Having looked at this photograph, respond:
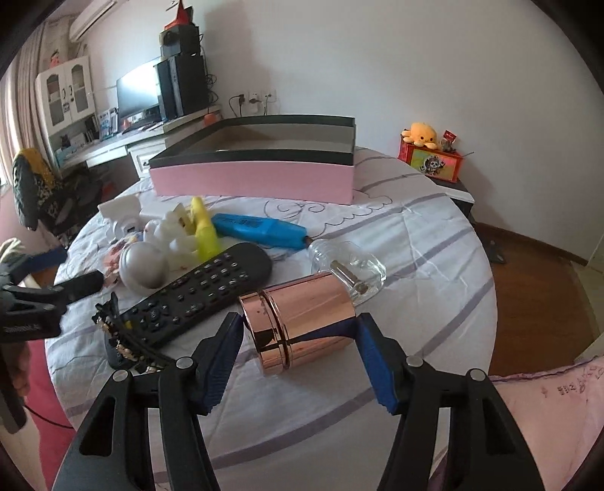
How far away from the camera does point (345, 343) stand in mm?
107

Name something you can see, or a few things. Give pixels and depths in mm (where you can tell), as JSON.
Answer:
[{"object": "glass bottle", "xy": [350, 265]}, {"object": "open box", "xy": [256, 178], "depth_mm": 246}, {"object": "metal canister", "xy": [302, 321], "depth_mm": 99}, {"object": "round tabletop", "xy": [434, 265], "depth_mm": 170}]

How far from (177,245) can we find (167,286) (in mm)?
33

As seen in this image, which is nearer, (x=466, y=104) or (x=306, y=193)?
(x=306, y=193)

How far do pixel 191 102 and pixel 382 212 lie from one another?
1256 millimetres

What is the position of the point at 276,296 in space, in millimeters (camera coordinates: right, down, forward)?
(-10, 17, 105)

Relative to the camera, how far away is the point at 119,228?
21.3 cm

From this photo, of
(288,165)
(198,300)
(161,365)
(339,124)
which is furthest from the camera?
(339,124)

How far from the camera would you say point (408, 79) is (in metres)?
0.84

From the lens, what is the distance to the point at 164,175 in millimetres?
266

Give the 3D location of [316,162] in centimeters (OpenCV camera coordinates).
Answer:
(1.9, -9.7, 22.0)

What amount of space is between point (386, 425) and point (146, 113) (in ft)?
6.21

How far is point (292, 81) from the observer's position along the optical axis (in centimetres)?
99.8

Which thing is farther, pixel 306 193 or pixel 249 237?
pixel 306 193

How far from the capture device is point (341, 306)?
10.3 cm

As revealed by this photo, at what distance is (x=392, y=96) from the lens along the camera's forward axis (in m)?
0.93

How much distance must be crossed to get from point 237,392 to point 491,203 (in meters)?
1.75

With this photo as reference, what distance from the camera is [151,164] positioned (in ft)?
0.85
